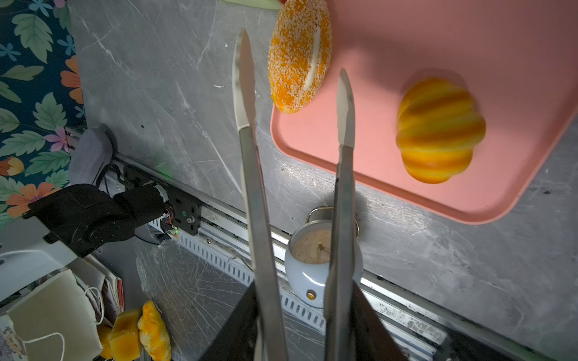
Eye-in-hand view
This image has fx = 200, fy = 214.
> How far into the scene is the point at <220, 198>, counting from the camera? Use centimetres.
The depth is 34.9 cm.
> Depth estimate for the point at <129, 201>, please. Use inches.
It's about 13.1 in away.
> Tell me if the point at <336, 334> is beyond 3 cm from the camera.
Yes
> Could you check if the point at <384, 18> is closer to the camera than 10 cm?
No
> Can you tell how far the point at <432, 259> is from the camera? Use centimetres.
It's about 24.4 cm away.
